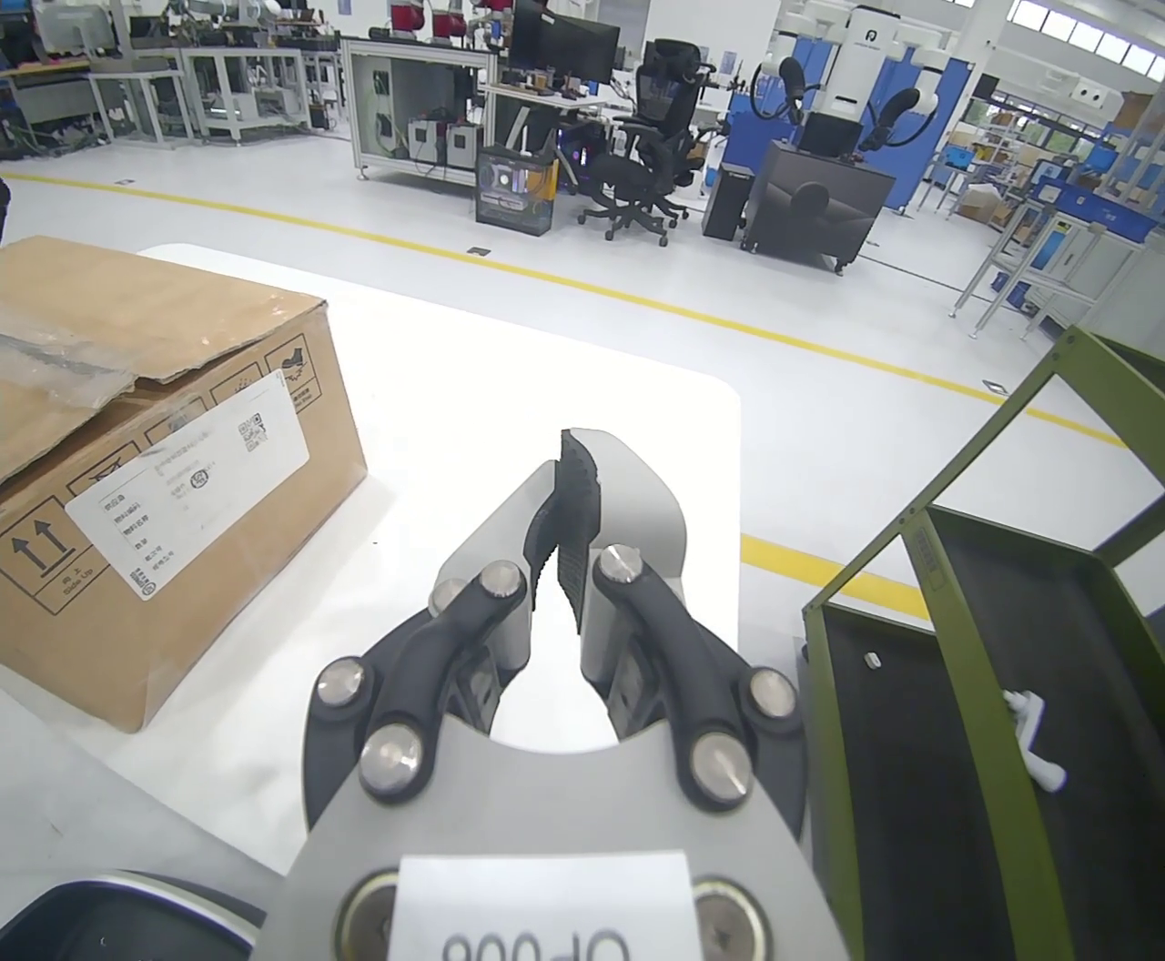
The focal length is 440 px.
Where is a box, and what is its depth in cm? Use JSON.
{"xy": [136, 472], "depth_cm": 20.4}
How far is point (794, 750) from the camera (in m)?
0.063
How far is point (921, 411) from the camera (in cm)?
200.0
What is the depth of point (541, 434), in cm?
47.3
